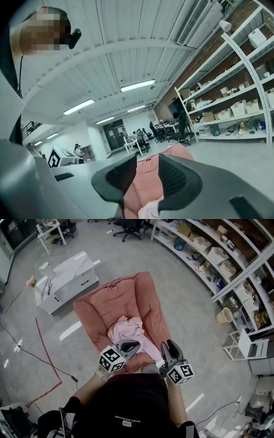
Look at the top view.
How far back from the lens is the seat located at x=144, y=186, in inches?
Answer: Approx. 17.9 in.
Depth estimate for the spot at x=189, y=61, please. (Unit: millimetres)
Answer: Approx. 2365 mm.
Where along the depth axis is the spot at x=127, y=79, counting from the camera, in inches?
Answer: Approx. 123.3 in.
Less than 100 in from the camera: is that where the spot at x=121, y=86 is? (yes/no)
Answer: No.
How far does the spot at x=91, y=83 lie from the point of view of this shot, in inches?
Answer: Approx. 100.1 in.
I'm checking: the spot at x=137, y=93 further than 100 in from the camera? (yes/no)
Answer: Yes.
